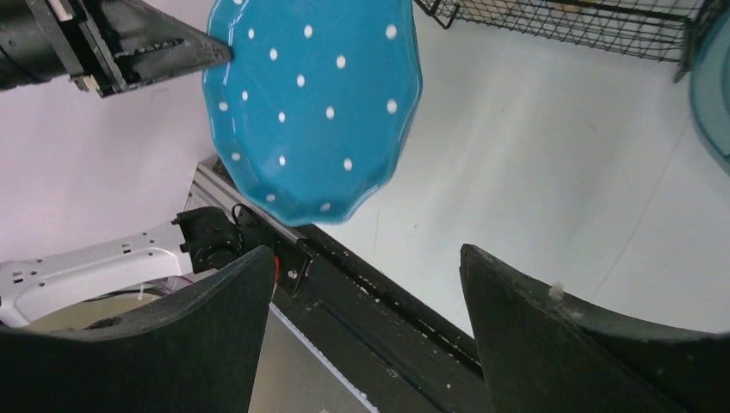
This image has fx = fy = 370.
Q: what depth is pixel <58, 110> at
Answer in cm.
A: Maybe 59.9 cm.
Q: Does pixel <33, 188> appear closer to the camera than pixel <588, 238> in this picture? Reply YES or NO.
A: NO.
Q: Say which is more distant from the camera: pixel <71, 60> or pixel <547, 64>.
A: Pixel <547, 64> is further away.
